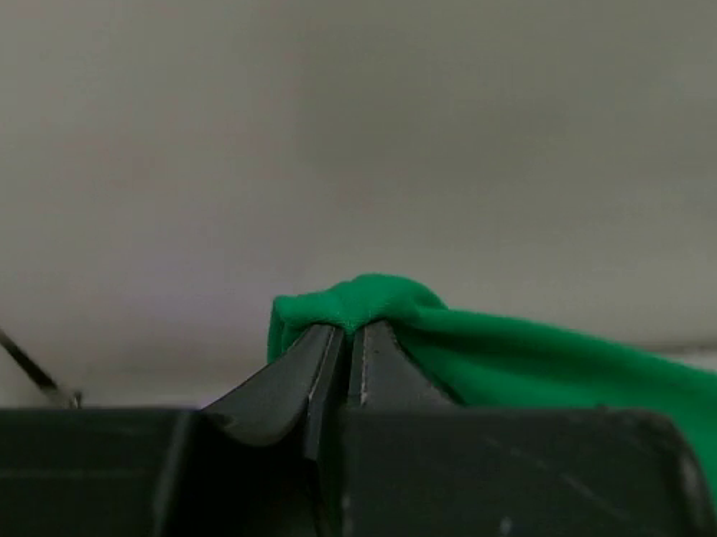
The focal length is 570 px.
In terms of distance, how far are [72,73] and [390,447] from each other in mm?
407

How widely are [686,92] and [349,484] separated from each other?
461 millimetres

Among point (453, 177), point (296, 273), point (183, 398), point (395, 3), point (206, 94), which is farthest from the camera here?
point (183, 398)

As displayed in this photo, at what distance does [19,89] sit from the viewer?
375mm

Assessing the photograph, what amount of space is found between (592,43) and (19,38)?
14.47 inches

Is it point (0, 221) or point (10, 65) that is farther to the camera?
point (0, 221)

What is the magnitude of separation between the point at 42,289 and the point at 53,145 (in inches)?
7.39

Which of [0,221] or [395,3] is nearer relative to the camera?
[395,3]

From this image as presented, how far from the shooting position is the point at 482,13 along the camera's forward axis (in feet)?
1.14

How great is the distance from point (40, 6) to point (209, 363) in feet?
1.40

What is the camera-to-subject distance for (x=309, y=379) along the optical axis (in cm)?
9.3

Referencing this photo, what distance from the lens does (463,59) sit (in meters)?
0.37

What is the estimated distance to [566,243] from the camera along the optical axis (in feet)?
1.73

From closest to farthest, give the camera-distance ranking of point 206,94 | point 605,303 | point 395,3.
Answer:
point 395,3 → point 206,94 → point 605,303

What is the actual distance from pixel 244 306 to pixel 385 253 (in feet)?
0.53

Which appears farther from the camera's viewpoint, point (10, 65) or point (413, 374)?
point (10, 65)

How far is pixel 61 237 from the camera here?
1.598ft

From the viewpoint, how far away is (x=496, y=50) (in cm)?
36.8

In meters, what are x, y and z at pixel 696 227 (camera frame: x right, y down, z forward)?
(0.320, -0.039, 0.520)

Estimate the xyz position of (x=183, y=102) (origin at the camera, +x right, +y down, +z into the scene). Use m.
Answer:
(-0.120, -0.114, 0.388)

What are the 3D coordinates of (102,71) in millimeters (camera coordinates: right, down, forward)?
(-167, -129, 367)

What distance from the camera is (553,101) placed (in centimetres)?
40.0

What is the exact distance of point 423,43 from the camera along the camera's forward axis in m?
0.36
